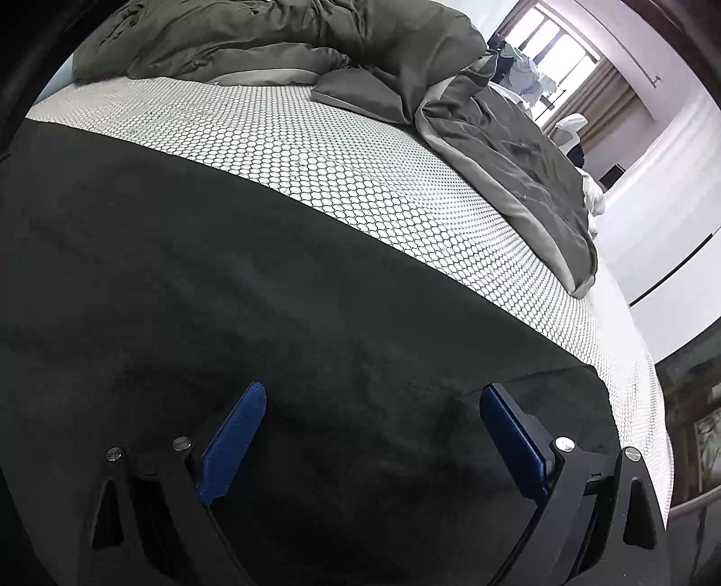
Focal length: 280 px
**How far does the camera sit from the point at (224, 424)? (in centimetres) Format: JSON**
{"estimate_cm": 8.4}

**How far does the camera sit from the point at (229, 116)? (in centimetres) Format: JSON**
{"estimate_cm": 26.8}

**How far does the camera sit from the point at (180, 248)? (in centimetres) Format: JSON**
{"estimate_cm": 13.7}

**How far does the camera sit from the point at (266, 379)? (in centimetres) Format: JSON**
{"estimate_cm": 12.5}

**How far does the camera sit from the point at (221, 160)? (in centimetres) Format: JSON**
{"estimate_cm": 20.4}

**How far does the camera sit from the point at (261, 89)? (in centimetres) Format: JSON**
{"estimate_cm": 36.3}

